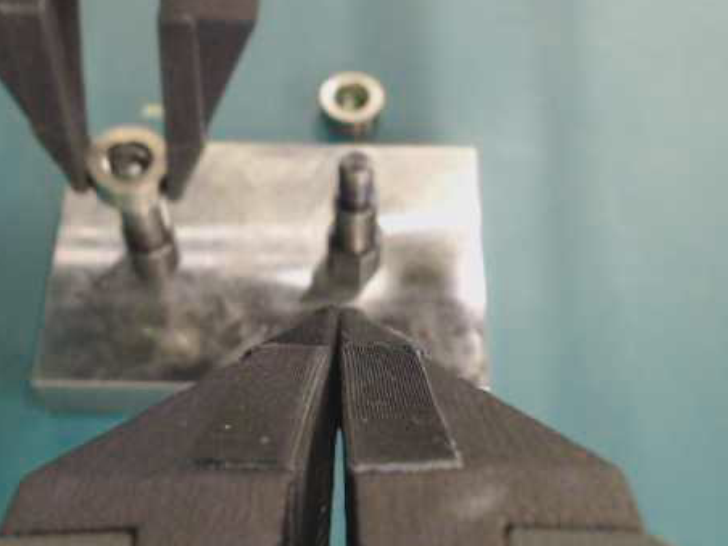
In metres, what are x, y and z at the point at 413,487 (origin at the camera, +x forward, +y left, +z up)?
(0.087, -0.004, -0.018)

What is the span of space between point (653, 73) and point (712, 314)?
4.36 inches

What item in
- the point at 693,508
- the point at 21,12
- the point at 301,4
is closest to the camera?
the point at 21,12

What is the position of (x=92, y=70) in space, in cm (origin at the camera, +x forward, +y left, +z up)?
(41.7, 11.0, 8.2)

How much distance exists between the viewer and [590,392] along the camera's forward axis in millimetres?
347

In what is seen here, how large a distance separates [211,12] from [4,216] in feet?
0.578

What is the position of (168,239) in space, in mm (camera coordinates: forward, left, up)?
(333, 63, 11)

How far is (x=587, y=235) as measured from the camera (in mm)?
379

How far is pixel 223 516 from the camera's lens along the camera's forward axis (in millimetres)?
82

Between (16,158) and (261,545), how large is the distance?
0.345 metres

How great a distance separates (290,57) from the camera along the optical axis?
16.58 inches

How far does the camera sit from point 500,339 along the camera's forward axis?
35.7 centimetres

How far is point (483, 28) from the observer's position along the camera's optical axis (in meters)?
0.430

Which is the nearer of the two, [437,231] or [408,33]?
[437,231]

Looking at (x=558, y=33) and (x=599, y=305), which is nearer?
(x=599, y=305)

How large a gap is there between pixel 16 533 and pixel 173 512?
13mm

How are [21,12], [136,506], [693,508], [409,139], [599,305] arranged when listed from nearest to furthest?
[136,506], [21,12], [693,508], [599,305], [409,139]

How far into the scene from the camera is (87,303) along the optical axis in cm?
33.8

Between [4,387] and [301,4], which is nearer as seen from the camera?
[4,387]

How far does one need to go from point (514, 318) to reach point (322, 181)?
8.3 cm

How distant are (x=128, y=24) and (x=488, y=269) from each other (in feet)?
0.609

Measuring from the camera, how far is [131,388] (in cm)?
32.5

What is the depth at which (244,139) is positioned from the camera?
0.400 m
